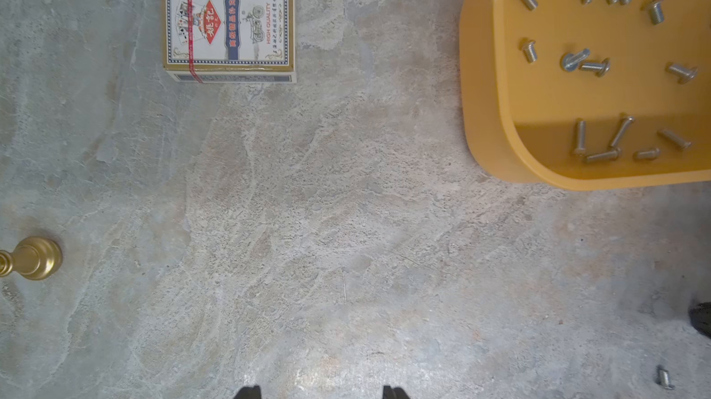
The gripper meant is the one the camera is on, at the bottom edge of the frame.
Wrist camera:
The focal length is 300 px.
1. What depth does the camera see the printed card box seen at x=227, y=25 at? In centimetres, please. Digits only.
20.0
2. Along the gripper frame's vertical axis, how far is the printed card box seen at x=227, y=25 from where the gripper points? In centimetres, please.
10.8 up
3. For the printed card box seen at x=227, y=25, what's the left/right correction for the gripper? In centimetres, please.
6.3 to the left
